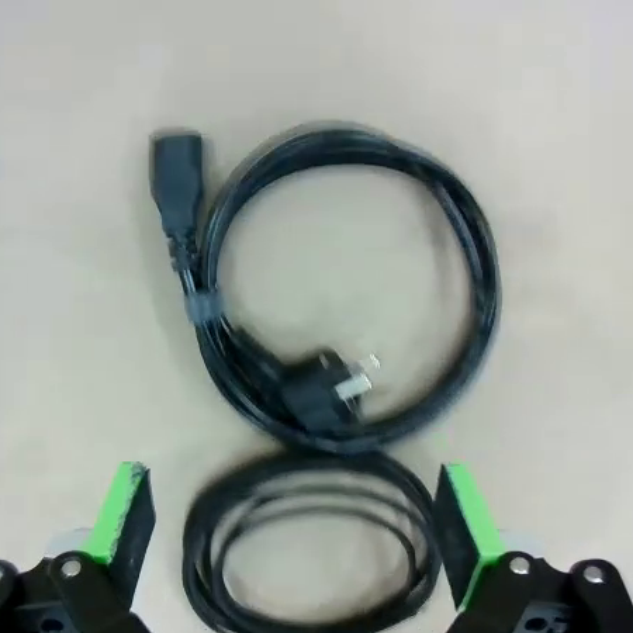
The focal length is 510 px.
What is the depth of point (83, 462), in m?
0.253
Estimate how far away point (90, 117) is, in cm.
20.7
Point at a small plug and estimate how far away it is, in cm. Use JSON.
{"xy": [322, 390], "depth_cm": 22.4}
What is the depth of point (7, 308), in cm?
22.8
